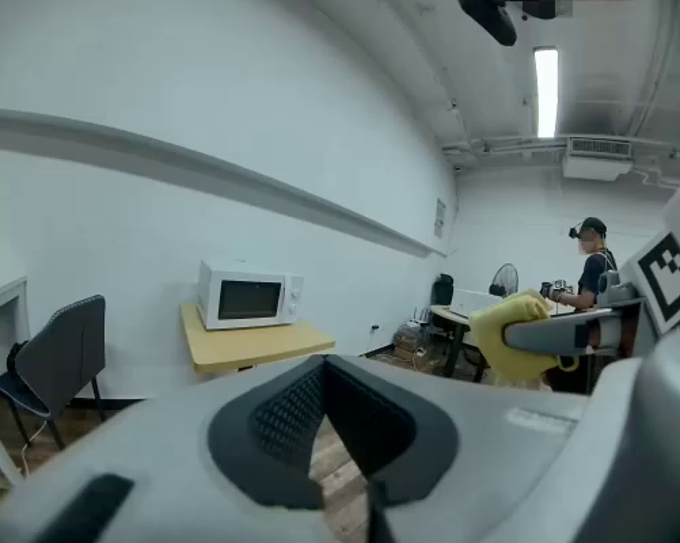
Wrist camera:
From the viewpoint of this photo, pixel x=155, y=306 is 85 cm away.
Between pixel x=410, y=330 and pixel x=340, y=245, the more distant from the lens is pixel x=410, y=330.
Pixel x=459, y=270 is at a depth of 329 cm.
